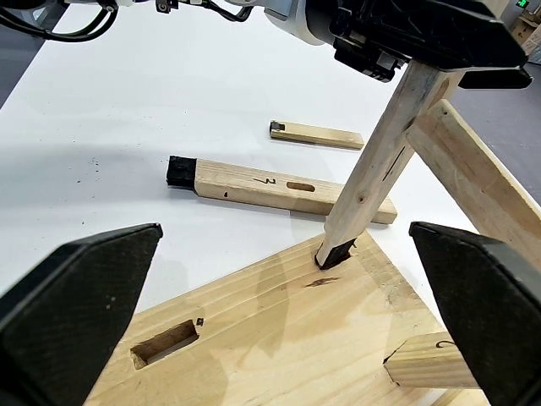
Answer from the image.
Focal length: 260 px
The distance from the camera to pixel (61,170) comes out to 24.7 centimetres.
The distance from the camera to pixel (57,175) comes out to 24.4 centimetres.
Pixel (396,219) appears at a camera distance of 30.9 centimetres.
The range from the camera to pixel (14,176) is 23.3 centimetres.
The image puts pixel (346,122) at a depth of 41.5 centimetres.
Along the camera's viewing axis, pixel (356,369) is 17.7 centimetres out.
